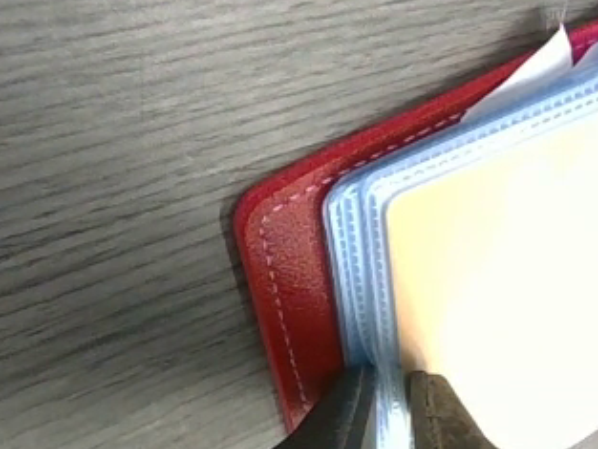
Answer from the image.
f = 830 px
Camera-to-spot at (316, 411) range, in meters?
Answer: 0.116m
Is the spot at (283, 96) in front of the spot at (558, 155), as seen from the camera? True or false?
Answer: True
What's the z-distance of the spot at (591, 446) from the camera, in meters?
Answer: 0.249m
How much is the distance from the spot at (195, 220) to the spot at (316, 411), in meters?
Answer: 0.031m
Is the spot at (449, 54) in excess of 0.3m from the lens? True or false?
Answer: False
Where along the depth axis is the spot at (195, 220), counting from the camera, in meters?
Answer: 0.115m
